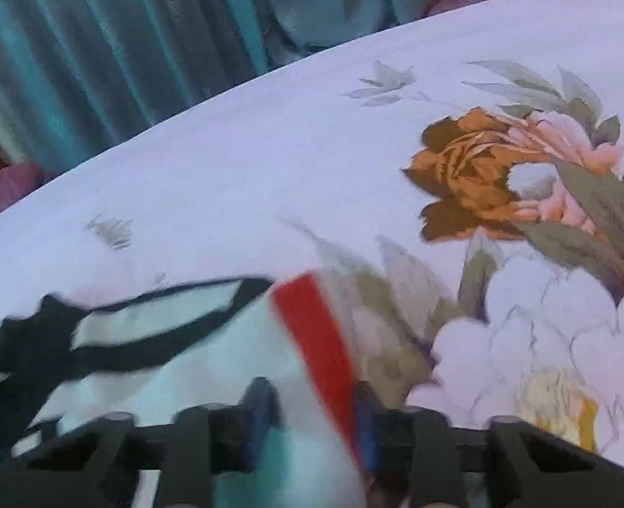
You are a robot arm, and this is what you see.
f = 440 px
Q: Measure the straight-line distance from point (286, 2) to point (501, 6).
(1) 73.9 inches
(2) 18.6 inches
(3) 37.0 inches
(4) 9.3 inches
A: 3
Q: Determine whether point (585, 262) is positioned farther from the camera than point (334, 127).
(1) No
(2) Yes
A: 1
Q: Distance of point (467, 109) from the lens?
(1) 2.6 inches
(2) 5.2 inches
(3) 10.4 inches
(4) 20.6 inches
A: 3
